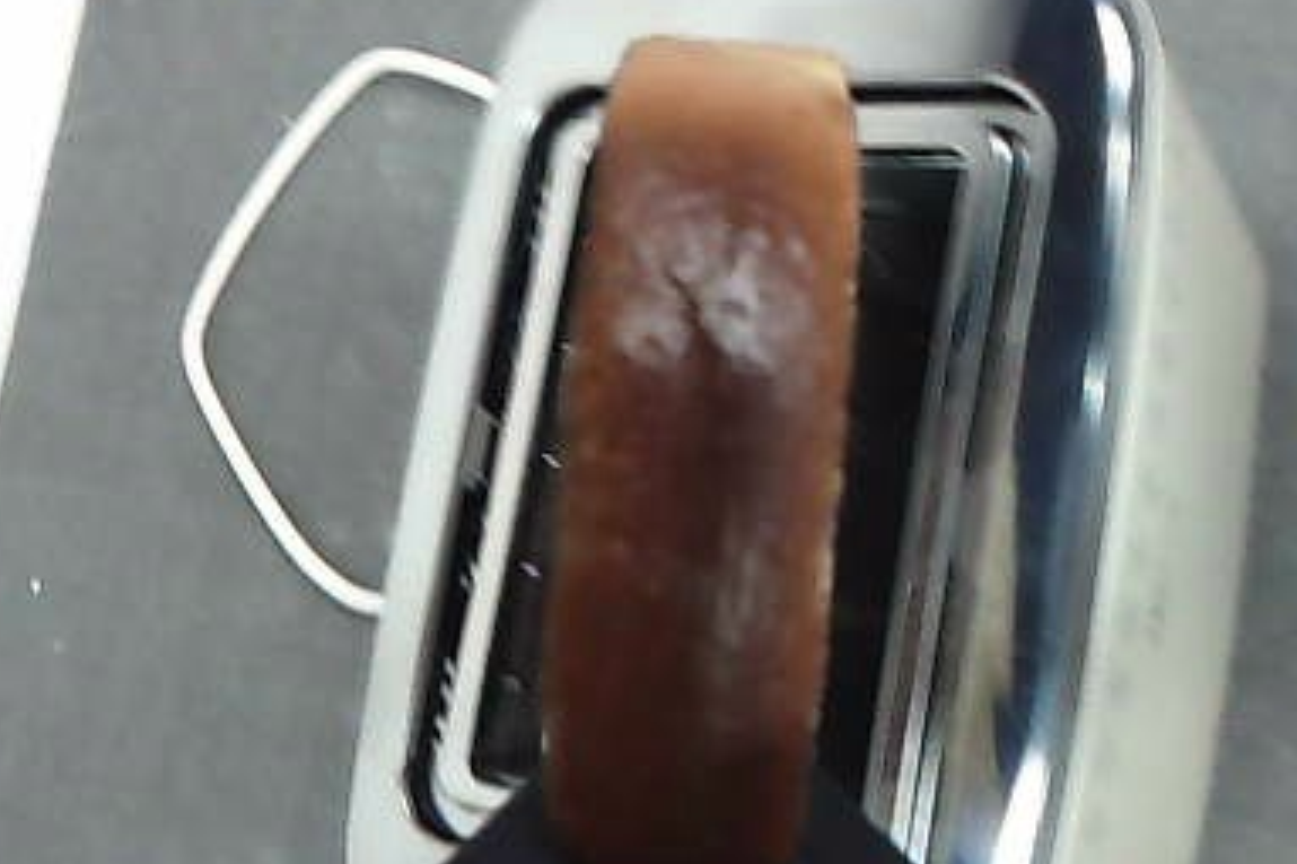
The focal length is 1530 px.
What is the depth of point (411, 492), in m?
0.350
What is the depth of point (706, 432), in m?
0.088
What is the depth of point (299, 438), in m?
0.608
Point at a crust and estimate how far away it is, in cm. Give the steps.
Position in the image: (699, 479)
Edge pixels: (542, 637), (825, 660)
Size in the image = sqrt((825 - 542)**2 + (660 - 637)**2) = 284 px
Real size ~ 1.7 cm
Distance = focal length * real size / size in the image = 1530 * 1.7 / 284 = 9.2 cm
